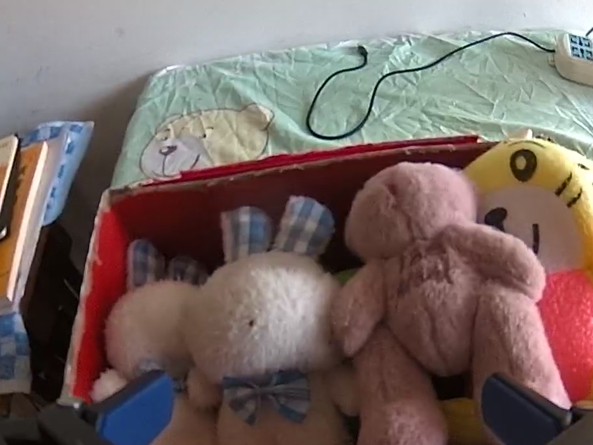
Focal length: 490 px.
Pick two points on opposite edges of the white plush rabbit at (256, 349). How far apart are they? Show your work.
Physical size ≈ 6.4 cm
Opposite edges: (193, 358), (333, 340)
Apparent size = √((333 - 193)² + (358 - 340)²) = 141 px
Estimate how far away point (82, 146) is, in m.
0.56
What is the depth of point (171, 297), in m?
0.24
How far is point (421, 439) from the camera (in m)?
0.17
